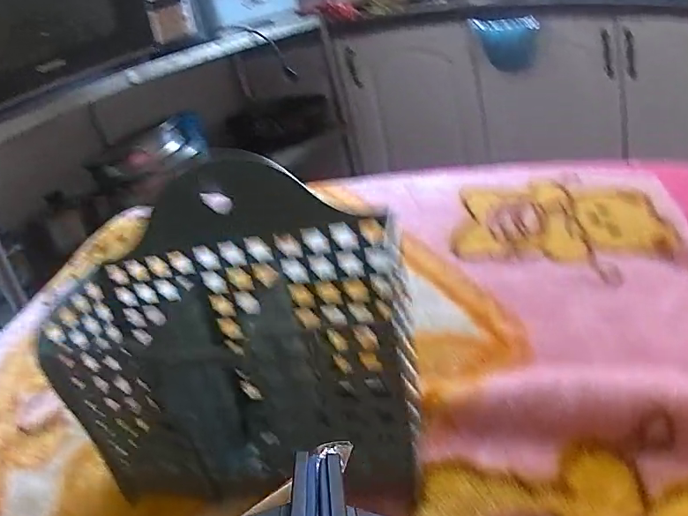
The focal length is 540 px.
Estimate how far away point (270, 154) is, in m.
1.416
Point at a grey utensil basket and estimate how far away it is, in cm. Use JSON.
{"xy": [249, 335], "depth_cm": 21.3}
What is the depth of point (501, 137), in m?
1.406
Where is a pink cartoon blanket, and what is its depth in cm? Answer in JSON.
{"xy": [661, 439], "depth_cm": 23.4}
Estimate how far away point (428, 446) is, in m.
0.280
